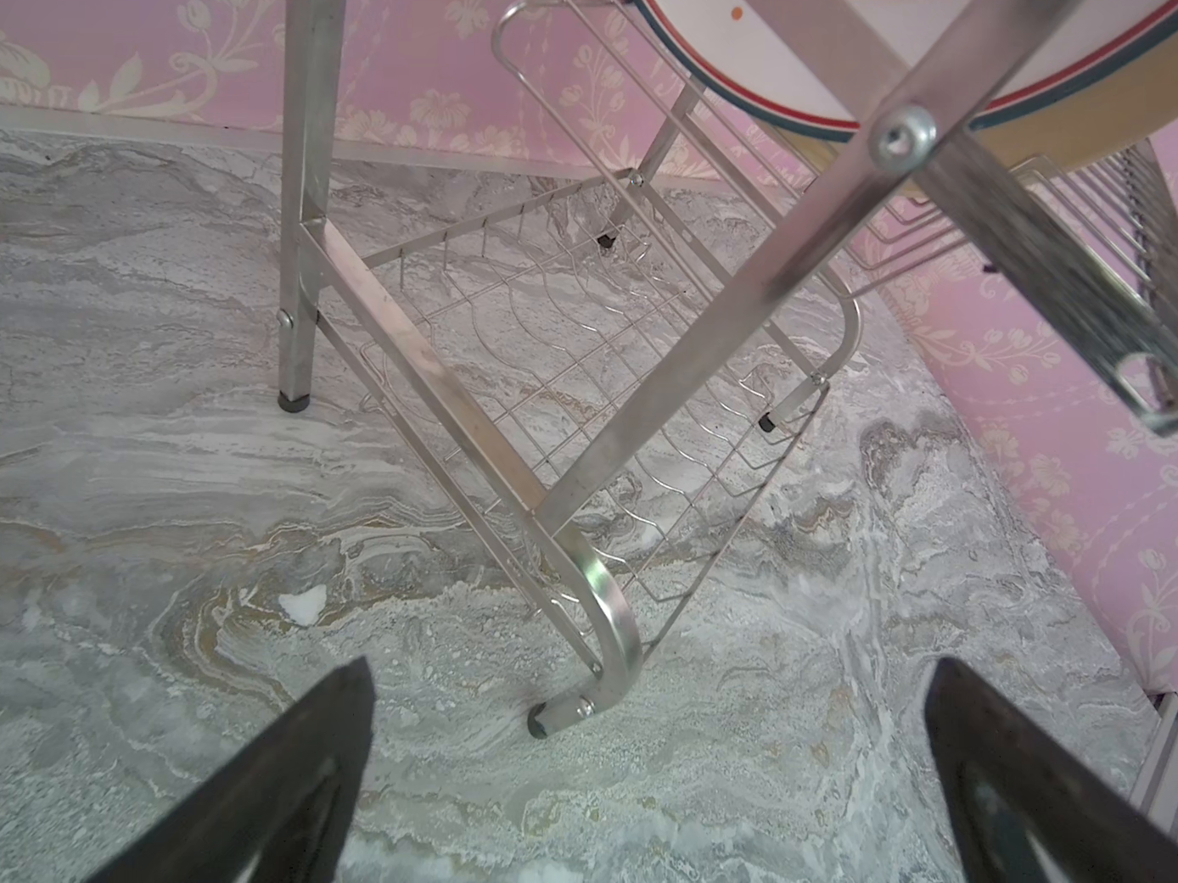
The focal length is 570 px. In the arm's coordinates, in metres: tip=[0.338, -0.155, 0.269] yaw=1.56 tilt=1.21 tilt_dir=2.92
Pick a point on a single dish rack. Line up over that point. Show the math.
Single dish rack: pixel (313, 86)
Going straight down, the gripper lands at: (385, 803)
Offset right in the image ≈ -0.106 m
Offset up in the image ≈ 0.173 m
Image right, in the arm's axes = (cos(yaw), sin(yaw)) = (cos(1.56), sin(1.56)) = (0.011, 1.000)
Image up, in the arm's axes = (-sin(yaw), cos(yaw)) = (-1.000, 0.011)
Move = offset right * image right + offset up * image up = -0.106 * (0.011, 1.000) + 0.173 * (-1.000, 0.011) = (-0.174, -0.104) m
New position = tip + move = (0.338, -0.155) + (-0.174, -0.104) = (0.164, -0.259) m
Distance to move = sqrt((-0.174)^2 + (-0.104)^2) = 0.203 m
Lined up to begin with (within 0.02 m)? 0.203 >= 0.02, so no
